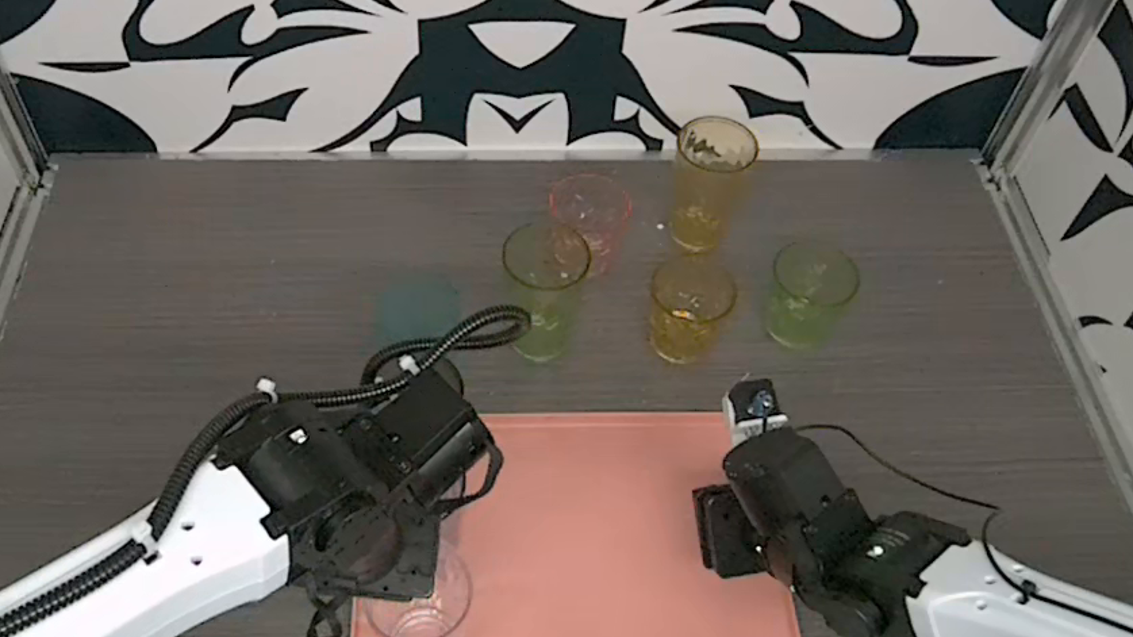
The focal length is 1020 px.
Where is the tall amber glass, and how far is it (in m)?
(710, 184), 1.118 m
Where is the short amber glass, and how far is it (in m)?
(687, 307), 1.078 m
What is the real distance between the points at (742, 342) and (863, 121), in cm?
37.3
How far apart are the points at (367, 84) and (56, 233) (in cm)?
41.1
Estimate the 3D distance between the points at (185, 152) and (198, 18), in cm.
20.4
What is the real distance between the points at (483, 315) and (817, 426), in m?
0.316
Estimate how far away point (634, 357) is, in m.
1.074
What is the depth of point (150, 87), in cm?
120.2
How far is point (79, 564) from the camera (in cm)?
46.8
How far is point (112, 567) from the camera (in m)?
0.460
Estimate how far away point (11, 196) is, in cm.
127.6
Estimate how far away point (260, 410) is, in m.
0.563
